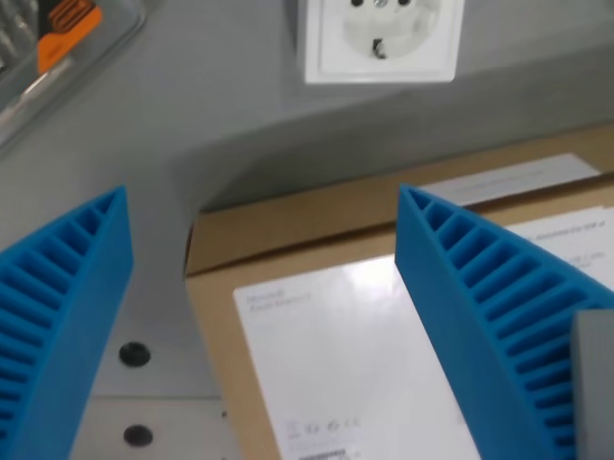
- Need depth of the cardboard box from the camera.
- approx. 305 mm
